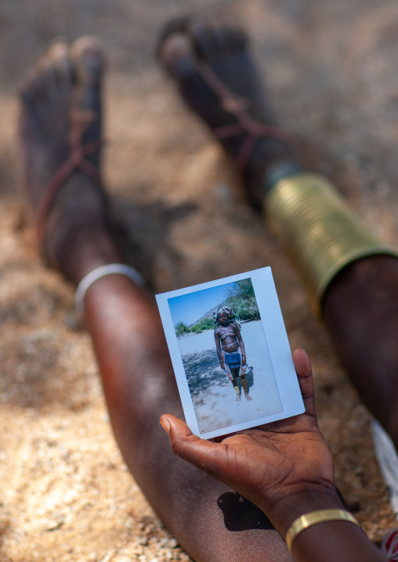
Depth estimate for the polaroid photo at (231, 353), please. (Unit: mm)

528 millimetres

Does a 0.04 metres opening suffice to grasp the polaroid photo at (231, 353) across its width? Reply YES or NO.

NO

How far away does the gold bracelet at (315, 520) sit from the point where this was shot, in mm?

472 millimetres

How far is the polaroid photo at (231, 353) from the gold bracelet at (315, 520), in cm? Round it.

13 centimetres

